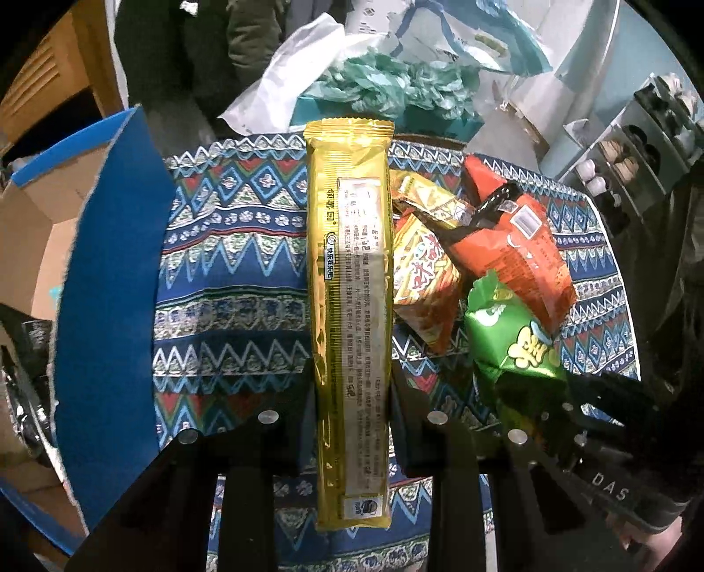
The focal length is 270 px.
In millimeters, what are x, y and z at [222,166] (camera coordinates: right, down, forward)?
(-123, -124, 217)

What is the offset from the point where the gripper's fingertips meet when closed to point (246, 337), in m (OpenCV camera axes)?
(-0.071, -0.007, 0.045)

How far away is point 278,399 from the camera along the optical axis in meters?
0.09

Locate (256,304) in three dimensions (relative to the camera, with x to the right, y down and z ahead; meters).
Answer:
(-0.068, 0.006, 0.186)

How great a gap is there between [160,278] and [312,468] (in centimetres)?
19.6

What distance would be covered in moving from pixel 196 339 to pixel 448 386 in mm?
203

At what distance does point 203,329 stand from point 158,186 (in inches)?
5.46

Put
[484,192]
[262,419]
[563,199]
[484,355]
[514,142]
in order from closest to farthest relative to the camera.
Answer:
[262,419]
[484,355]
[484,192]
[563,199]
[514,142]

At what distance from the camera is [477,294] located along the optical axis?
0.13m

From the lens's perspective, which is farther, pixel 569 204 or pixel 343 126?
pixel 569 204

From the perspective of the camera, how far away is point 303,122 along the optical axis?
1.087 ft

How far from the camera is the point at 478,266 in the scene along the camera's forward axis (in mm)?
186

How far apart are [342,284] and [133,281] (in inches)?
6.42

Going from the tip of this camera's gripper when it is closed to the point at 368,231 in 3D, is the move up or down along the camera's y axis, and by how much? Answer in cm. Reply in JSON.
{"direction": "up", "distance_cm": 5.9}

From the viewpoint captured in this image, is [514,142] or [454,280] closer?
[454,280]

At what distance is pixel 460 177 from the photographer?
0.906 ft

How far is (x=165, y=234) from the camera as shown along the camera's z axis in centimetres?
20.6

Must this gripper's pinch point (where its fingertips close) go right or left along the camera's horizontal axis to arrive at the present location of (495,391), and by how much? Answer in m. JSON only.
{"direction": "right", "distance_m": 0.082}

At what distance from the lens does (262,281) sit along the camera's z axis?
0.634 feet

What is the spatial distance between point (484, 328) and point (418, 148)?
0.24m

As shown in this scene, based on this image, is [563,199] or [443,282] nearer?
[443,282]

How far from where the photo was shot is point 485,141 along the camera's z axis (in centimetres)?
97.7

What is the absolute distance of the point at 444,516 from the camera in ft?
0.14

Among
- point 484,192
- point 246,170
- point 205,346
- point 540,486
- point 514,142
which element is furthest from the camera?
point 514,142

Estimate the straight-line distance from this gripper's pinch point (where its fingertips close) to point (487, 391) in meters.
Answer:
0.08

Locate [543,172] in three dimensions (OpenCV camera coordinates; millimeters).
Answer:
(963, -619, 985)

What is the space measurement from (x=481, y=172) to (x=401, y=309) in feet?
0.66
